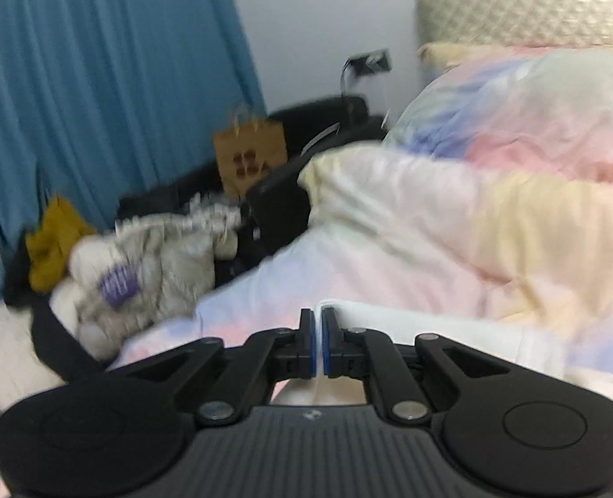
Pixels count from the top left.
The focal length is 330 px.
Question: What is the depth value of pixel 41,172?
Answer: About 94.1 cm

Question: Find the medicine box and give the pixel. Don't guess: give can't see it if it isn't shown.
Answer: can't see it

Question: Is a pastel duvet in the frame?
Answer: Yes

